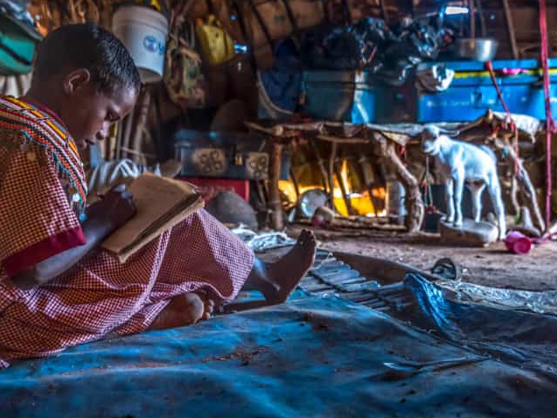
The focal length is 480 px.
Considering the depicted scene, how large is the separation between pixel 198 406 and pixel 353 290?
115 centimetres

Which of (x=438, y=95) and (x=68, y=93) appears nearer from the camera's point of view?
(x=68, y=93)

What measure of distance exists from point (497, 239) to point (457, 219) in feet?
1.74

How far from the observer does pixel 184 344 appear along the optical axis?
55.9 inches

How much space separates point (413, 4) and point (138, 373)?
295 inches

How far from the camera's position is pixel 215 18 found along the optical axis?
789cm

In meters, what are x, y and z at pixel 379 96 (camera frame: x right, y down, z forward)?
(1.50, -1.67, 6.96)

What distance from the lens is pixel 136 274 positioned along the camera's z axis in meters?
1.40

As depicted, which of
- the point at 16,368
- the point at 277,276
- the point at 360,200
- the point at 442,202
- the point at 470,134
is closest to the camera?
the point at 16,368

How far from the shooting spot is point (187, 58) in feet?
24.7

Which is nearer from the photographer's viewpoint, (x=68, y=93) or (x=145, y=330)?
(x=68, y=93)

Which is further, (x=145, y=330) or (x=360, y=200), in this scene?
(x=360, y=200)

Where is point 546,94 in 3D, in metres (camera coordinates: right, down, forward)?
(3.34, -1.42, 5.68)

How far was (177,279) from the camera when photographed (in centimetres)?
161

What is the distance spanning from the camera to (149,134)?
8.03m

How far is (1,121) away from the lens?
117 centimetres

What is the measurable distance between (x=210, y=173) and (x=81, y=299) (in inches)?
241

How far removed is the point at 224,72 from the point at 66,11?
3.12 m

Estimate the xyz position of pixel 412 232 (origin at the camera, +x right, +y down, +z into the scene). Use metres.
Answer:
(1.67, 0.29, 5.89)

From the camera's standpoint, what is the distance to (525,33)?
719cm

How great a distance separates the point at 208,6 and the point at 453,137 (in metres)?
4.56

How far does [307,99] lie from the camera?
7.06m

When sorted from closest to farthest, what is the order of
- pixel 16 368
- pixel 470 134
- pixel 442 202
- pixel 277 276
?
pixel 16 368 < pixel 277 276 < pixel 470 134 < pixel 442 202
